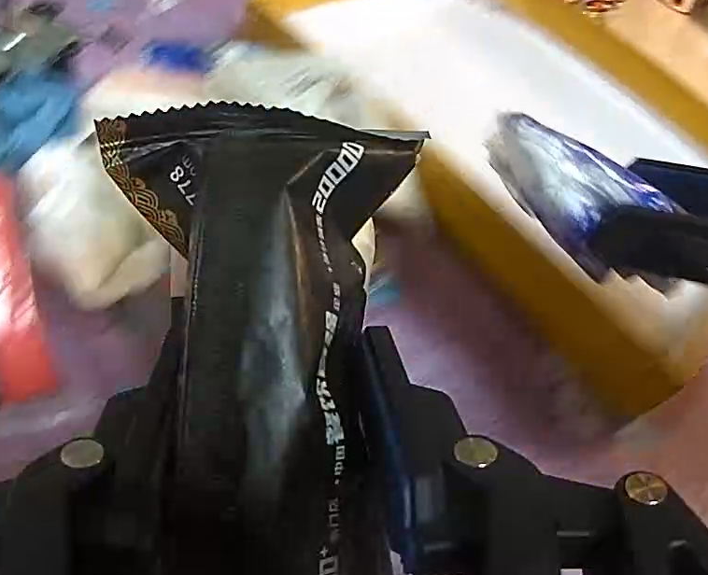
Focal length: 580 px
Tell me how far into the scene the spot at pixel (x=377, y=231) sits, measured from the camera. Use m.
About 0.272 meters.
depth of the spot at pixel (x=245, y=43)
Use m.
About 0.320 meters.
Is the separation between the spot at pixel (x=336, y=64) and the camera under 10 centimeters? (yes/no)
No.
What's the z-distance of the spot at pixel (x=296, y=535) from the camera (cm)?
About 8.5 centimeters.
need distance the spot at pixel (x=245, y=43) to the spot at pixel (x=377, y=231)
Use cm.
About 15.0 centimeters.
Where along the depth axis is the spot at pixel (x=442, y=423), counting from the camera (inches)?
About 3.6 inches.
